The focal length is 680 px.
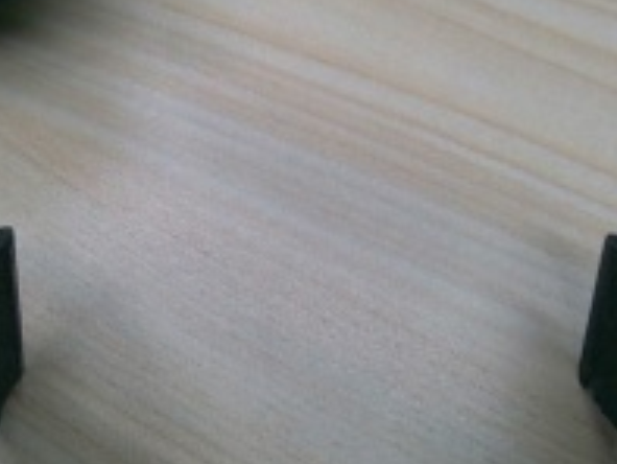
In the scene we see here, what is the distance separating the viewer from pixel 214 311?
10.8cm

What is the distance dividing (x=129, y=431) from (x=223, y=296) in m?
0.025

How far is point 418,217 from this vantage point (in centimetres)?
11.9

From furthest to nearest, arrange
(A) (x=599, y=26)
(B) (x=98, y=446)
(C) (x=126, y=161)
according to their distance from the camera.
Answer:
(A) (x=599, y=26)
(C) (x=126, y=161)
(B) (x=98, y=446)

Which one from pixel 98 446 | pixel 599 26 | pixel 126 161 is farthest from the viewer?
pixel 599 26

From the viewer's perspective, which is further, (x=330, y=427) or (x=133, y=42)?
(x=133, y=42)

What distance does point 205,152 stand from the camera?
0.394 feet

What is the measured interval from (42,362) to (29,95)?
0.051m

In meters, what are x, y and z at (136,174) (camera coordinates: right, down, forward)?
(-0.030, -0.010, 0.117)

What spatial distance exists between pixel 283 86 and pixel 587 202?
5.7 cm

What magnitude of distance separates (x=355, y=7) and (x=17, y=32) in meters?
0.068

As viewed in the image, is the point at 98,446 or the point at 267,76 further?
the point at 267,76

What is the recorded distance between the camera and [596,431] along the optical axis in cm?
10.7

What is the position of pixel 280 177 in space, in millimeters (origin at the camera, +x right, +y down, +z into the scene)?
(-5, -10, 119)

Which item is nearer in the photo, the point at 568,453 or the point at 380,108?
the point at 568,453

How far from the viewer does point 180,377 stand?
0.338ft

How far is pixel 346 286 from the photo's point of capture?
112 mm

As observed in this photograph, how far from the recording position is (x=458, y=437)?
104 mm

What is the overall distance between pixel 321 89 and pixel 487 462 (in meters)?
0.069

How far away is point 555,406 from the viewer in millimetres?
108

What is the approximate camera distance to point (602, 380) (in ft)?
0.317

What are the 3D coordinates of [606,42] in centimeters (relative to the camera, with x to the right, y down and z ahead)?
(5.8, -3.7, 14.0)
